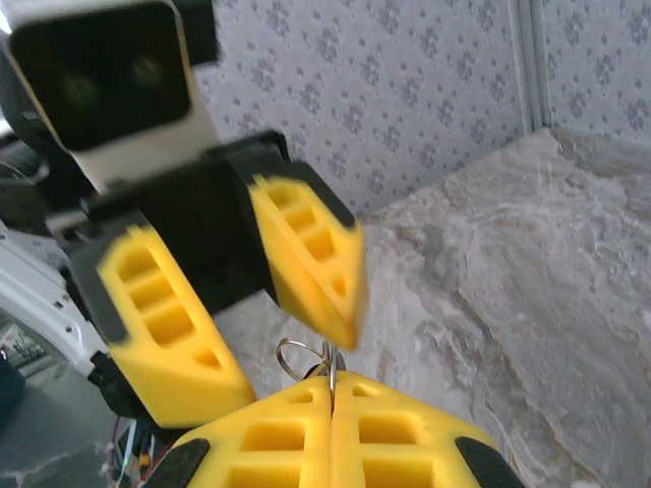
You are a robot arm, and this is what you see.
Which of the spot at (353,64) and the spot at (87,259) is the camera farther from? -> the spot at (353,64)
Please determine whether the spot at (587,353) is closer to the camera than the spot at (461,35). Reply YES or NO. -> YES
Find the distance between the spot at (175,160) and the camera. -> 0.148 metres
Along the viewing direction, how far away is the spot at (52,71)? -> 0.103 metres
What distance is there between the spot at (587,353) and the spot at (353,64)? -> 0.548 metres
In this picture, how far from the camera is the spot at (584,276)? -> 0.444 metres
